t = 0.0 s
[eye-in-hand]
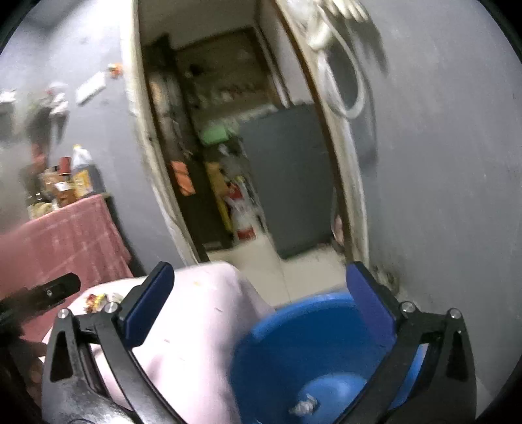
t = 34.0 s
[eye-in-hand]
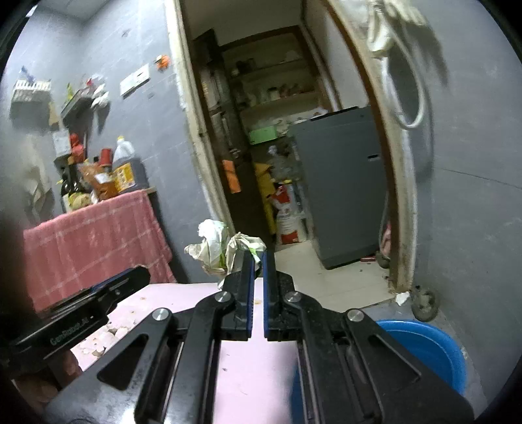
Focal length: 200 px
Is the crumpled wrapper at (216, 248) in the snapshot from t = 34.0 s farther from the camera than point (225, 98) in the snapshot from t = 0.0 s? No.
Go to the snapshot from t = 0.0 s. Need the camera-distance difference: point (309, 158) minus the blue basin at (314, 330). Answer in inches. About 29.4 inches.
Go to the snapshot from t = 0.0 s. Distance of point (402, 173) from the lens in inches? About 21.3 inches.
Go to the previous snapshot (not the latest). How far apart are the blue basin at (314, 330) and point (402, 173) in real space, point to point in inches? About 22.2 inches.
